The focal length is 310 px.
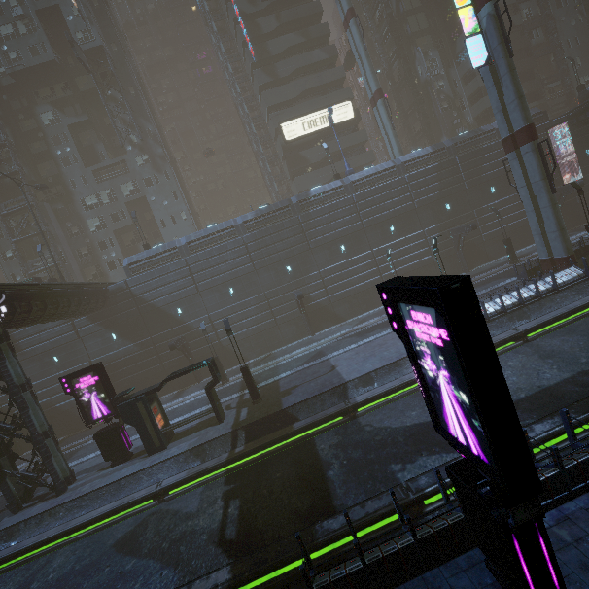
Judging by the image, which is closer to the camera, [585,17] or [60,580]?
[60,580]

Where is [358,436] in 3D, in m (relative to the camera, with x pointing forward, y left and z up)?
(14.04, -2.89, -6.44)

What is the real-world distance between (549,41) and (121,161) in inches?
2526

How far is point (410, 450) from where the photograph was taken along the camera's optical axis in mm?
11906

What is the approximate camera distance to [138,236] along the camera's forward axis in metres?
45.2

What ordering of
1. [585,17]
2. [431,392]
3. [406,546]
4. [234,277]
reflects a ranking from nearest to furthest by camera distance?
[431,392] → [406,546] → [234,277] → [585,17]

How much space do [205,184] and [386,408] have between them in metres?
63.6

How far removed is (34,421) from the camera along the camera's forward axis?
57.4 feet

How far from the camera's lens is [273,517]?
11.3 meters

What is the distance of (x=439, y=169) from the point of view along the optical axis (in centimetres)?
3269

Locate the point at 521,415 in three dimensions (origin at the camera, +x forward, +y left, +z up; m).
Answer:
(11.45, -8.43, -4.49)

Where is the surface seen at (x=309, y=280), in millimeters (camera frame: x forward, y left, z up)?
(31876, -1577, 1439)

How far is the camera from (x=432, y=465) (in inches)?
426

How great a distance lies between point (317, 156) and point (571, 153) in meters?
29.1

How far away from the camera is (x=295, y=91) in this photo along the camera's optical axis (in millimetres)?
42318

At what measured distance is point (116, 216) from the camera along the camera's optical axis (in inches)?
1709

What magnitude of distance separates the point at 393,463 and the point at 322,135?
43.4 m

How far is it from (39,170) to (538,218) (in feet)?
186

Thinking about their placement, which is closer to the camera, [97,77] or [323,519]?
[323,519]

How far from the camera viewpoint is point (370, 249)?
107 ft

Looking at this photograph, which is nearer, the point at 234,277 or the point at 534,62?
the point at 234,277

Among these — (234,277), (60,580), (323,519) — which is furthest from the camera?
(234,277)

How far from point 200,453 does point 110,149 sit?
156ft
